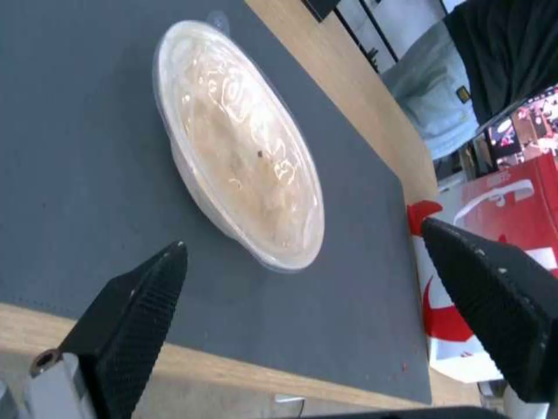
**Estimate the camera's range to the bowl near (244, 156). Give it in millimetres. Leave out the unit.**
321

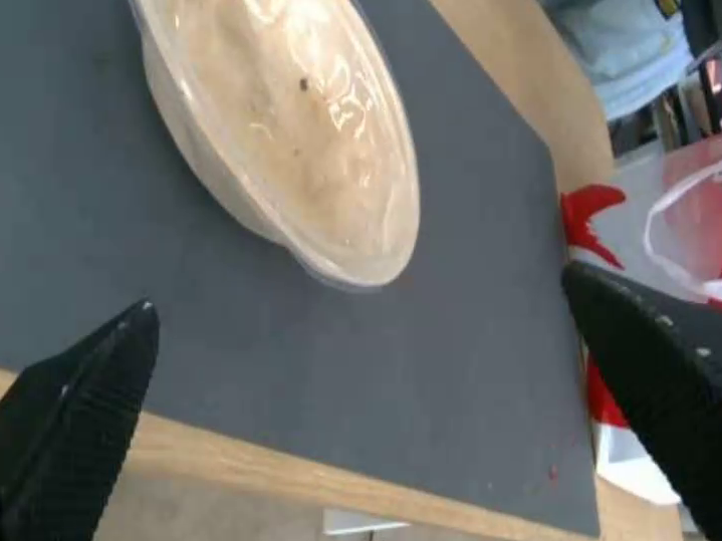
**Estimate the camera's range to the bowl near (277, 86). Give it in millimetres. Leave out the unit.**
300

